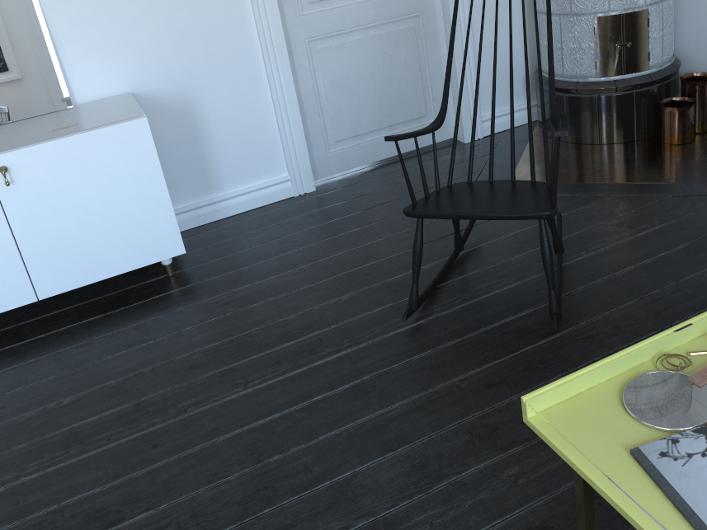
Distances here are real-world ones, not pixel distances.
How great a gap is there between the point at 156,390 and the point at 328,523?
0.89 metres

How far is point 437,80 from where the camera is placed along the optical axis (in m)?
3.96

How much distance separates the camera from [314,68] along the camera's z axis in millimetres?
3674

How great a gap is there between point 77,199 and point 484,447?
1839 millimetres

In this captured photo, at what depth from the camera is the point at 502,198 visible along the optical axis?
248 centimetres

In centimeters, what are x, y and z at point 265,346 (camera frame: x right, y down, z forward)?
(-31, 28, 261)

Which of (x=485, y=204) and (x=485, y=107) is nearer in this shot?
(x=485, y=204)

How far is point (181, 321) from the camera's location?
113 inches

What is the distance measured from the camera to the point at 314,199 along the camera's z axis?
3735 millimetres

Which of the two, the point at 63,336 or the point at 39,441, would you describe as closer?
the point at 39,441

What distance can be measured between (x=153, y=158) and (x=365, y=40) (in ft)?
4.57

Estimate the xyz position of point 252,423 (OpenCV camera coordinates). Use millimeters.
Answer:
(-302, 473, 2251)

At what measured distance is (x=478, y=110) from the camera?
13.3 ft

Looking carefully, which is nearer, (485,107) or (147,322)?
(147,322)

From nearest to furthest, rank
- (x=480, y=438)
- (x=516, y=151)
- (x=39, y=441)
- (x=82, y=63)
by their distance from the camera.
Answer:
1. (x=480, y=438)
2. (x=39, y=441)
3. (x=82, y=63)
4. (x=516, y=151)

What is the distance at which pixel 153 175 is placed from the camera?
2.94 m

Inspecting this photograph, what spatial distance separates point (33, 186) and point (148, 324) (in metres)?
0.68

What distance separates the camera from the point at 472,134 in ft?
8.99

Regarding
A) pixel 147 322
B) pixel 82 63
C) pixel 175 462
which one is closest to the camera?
pixel 175 462

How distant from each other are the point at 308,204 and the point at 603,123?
62.0 inches

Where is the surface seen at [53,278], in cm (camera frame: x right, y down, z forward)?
(-120, 5, 295)

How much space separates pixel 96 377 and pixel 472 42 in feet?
8.38

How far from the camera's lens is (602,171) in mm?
3432
